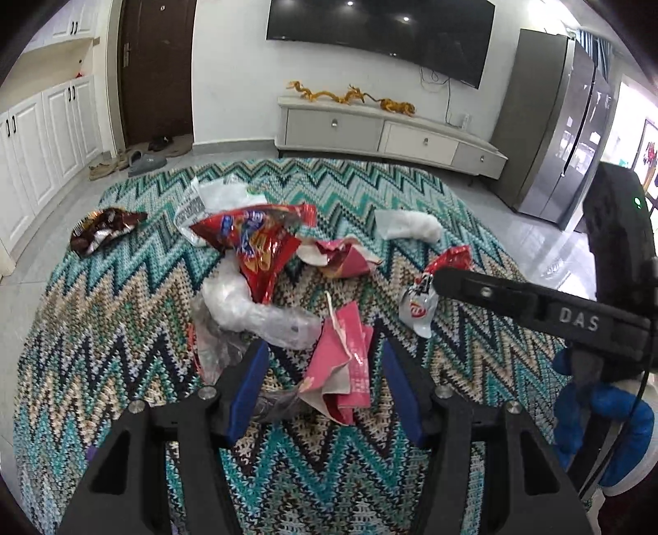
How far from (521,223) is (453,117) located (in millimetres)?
999

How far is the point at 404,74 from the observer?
1.263 m

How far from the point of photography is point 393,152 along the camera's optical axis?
4.819 feet

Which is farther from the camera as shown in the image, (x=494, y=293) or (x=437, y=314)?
(x=437, y=314)

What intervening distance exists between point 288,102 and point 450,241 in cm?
134.3

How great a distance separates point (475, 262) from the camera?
0.256 m

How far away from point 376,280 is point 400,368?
0.131m

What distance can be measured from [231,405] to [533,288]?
12.5 cm

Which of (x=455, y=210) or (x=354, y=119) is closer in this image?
(x=455, y=210)

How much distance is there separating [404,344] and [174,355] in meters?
0.167

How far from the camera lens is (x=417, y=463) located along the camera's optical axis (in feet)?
0.386

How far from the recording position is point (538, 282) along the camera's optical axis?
3.461 feet

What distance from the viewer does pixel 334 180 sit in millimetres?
335

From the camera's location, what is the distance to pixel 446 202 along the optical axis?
347 mm

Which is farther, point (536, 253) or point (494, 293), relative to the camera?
point (536, 253)

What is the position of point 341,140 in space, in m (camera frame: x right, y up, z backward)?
(0.098, 0.822, -1.365)

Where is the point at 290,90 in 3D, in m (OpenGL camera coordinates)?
(-0.224, 1.180, -1.265)

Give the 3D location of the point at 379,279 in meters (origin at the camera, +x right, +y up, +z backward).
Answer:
(0.047, -0.002, -0.218)

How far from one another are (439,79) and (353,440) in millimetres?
2103

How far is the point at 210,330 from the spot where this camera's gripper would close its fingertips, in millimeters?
72

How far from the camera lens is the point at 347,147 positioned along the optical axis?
1.405 meters

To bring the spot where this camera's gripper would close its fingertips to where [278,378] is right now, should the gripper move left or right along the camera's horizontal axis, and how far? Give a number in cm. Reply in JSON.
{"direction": "left", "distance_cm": 3.0}

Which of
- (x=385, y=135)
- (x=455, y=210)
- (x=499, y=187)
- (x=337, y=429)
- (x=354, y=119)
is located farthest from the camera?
(x=499, y=187)

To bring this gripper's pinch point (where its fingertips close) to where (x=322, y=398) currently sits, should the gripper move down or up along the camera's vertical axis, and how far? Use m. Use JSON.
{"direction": "down", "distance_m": 0.027}

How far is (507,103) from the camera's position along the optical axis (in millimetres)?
1341

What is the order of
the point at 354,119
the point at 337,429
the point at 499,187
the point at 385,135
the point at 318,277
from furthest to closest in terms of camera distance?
the point at 499,187 → the point at 385,135 → the point at 354,119 → the point at 318,277 → the point at 337,429

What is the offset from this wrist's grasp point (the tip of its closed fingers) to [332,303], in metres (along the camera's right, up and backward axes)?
(0.005, 0.015, -0.064)
